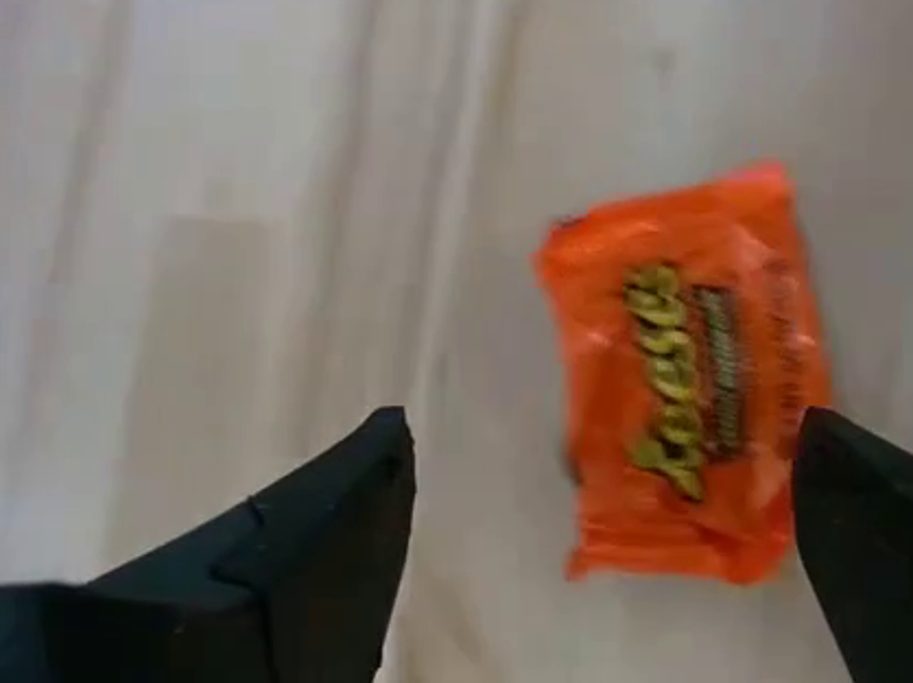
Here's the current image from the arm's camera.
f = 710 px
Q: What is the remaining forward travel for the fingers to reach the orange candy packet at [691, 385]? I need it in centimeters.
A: 1.5 centimeters.
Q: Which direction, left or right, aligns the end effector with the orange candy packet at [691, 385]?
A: Right.
